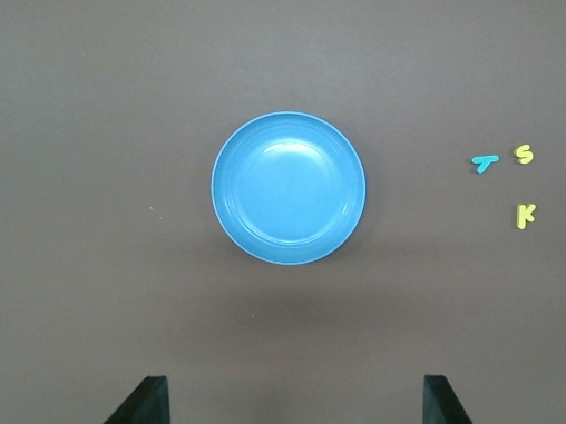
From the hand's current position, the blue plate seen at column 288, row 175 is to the left.
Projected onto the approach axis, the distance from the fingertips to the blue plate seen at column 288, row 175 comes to 0.412 m.
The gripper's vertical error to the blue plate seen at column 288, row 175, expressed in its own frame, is 0.088 m up.
